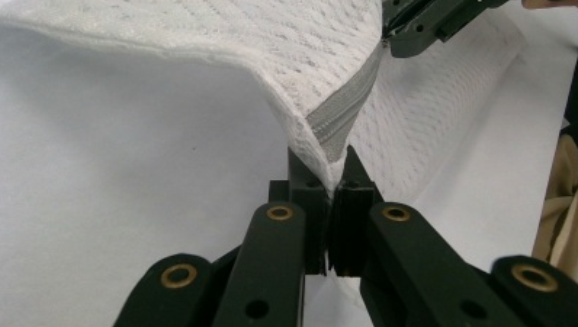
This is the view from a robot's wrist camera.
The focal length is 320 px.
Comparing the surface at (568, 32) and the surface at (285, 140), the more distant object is the surface at (568, 32).
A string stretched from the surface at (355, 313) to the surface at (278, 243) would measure 3.6 in.
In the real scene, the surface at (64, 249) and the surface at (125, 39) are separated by 2.9 in, point to point.
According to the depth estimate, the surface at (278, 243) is 2.5 in from the camera.
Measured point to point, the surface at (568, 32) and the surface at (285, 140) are 12.6 in apart.
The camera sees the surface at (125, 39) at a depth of 4.2 in.
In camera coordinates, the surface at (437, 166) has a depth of 7.1 in.
